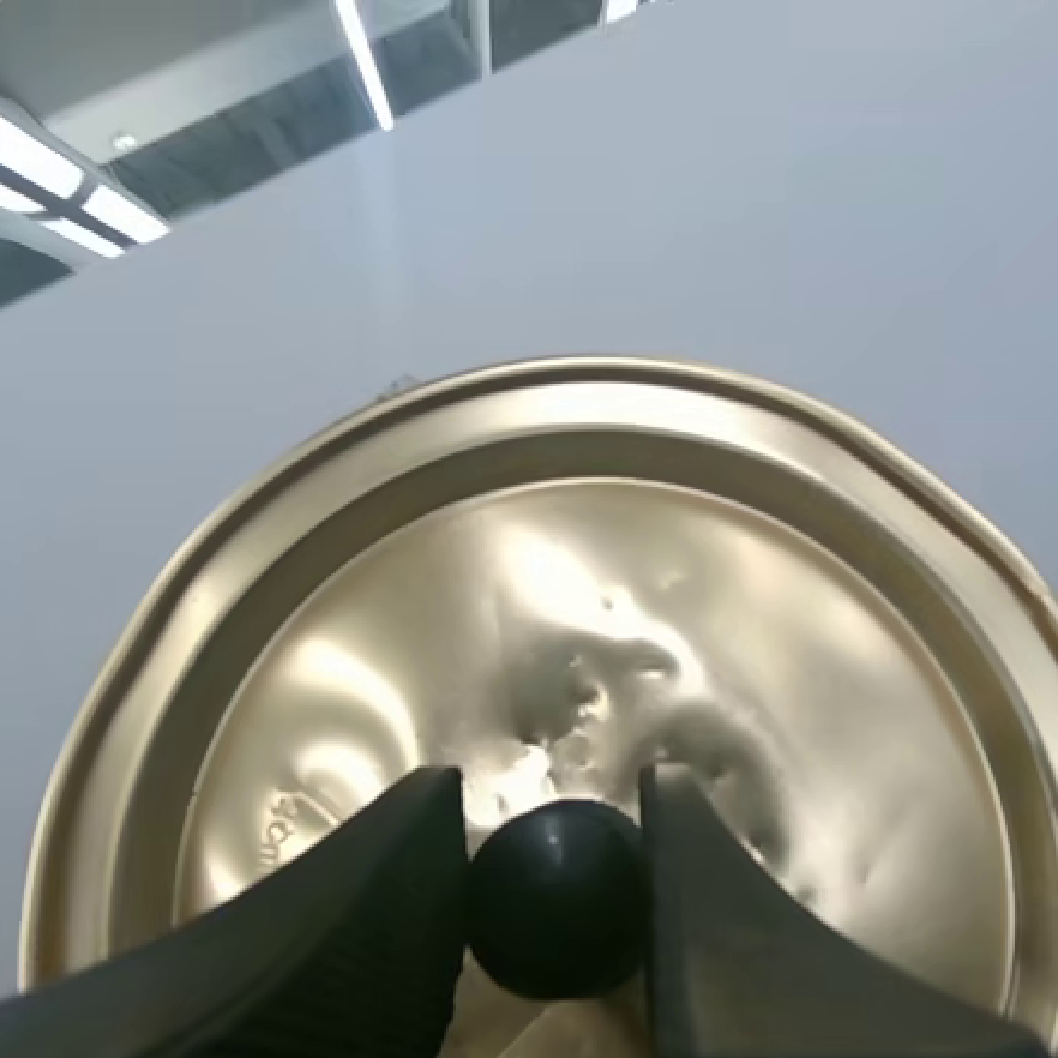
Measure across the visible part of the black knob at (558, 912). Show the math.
Physical span: about 2.5 cm
Edges: (552, 805), (563, 996)
Span in pixels = sqrt((563 - 552)^2 + (996 - 805)^2) = 191 px
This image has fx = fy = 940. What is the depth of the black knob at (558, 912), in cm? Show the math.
Distance = focal length * physical span / span in pixels = 940 * 2.5 / 191 = 12.3 cm
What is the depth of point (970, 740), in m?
0.141
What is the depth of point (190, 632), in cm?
14.4
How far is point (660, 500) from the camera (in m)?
0.149
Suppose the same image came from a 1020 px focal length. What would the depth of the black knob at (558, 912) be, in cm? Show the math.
Distance = focal length * physical span / span in pixels = 1020 * 2.5 / 191 = 13.4 cm
